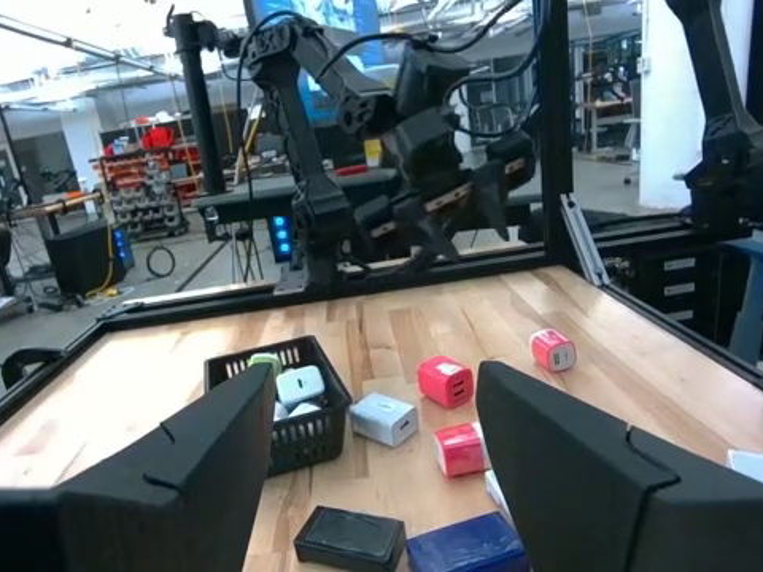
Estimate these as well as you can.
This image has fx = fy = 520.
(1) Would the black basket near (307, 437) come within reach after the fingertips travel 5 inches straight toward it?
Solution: No.
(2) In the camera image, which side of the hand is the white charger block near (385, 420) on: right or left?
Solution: Right.
